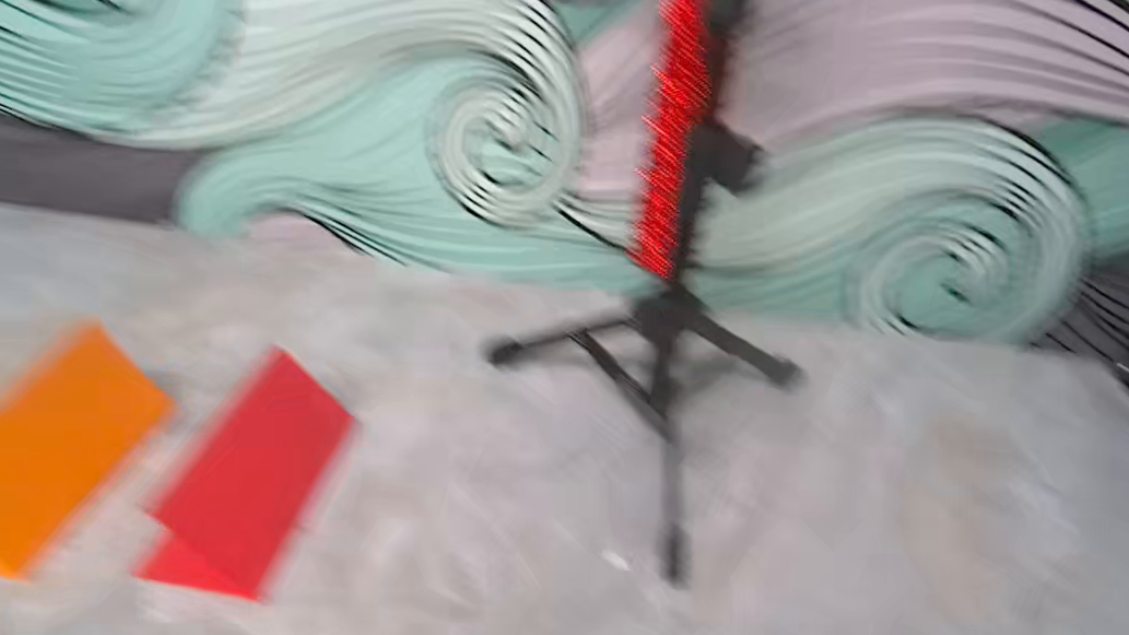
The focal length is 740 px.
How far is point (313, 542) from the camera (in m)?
0.343
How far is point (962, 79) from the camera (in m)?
0.481
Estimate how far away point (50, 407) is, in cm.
36.8
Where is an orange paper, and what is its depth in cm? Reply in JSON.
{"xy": [36, 456], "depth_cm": 35.2}
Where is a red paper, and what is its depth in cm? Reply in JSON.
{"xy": [233, 502], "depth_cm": 35.3}
